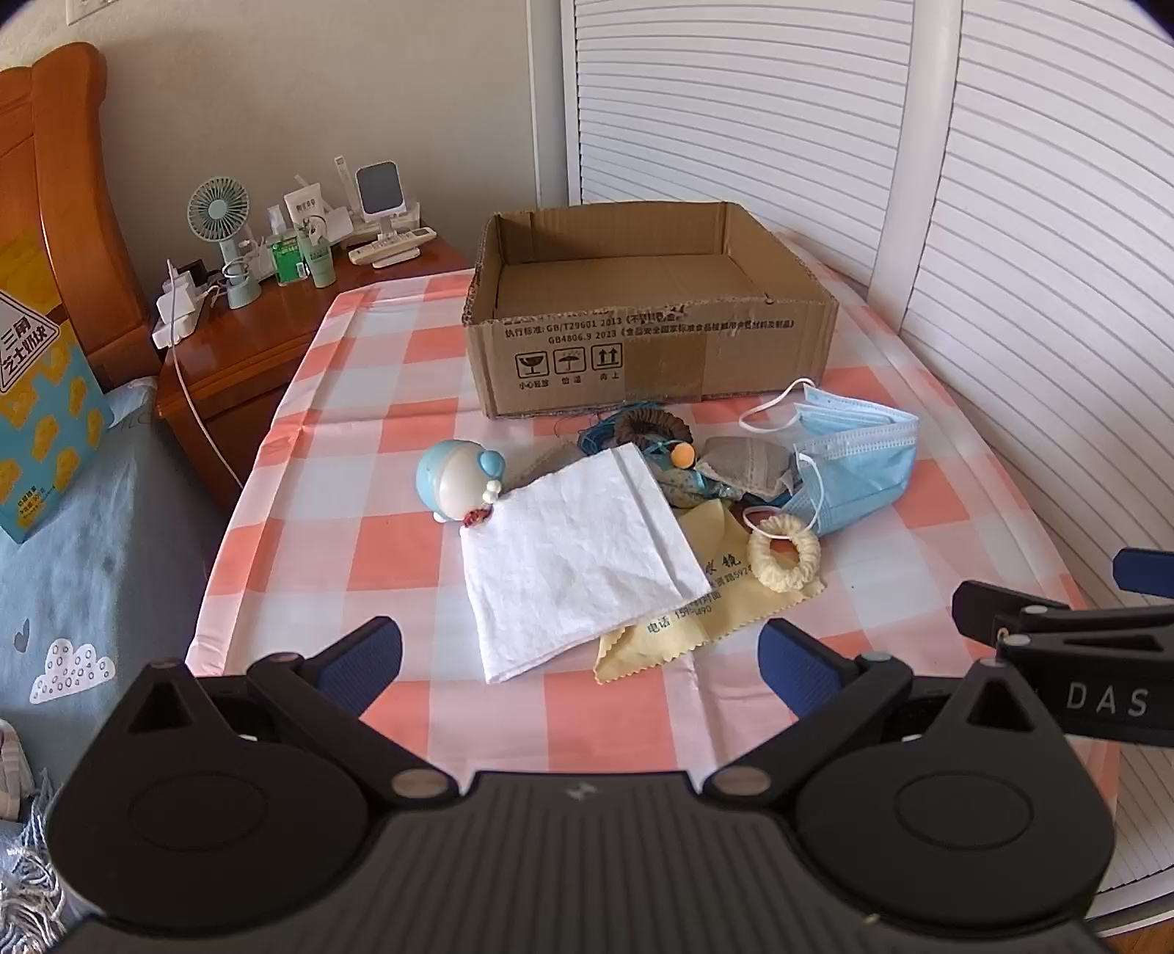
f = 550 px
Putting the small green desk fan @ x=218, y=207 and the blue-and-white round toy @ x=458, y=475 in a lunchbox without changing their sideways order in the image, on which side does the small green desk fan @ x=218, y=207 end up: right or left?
Left
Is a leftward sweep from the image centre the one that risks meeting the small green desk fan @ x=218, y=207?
Yes
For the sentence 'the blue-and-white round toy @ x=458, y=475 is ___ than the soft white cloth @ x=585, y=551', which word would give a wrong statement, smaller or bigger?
Bigger
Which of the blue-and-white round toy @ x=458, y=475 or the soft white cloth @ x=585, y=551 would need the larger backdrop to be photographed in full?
The soft white cloth
